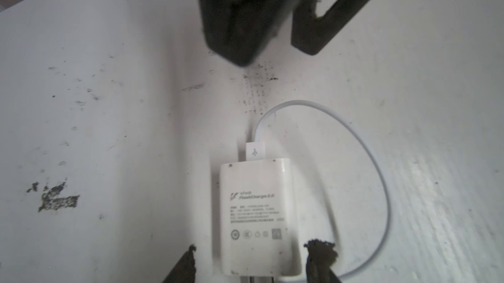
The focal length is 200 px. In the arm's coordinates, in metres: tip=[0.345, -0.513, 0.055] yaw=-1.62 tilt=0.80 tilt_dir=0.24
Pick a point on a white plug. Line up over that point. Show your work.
White plug: pixel (255, 215)
Going straight down, the gripper lands at: (253, 254)
Error right in the picture ≈ 0.002 m
Error up in the picture ≈ 0.019 m
Picture right, in the arm's axes = (cos(yaw), sin(yaw)) = (cos(-1.62), sin(-1.62)) = (-0.049, -0.999)
Picture up, in the arm's axes = (-sin(yaw), cos(yaw)) = (0.999, -0.049)
Move = error right * picture right + error up * picture up = 0.002 * (-0.049, -0.999) + 0.019 * (0.999, -0.049) = (0.019, -0.003) m
Target = tip + move = (0.345, -0.513) + (0.019, -0.003) = (0.364, -0.516) m
Distance to move = sqrt(0.019^2 + (-0.003)^2) = 0.019 m
Lined up to begin with (within 0.02 m)? 0.019 < 0.02, so yes
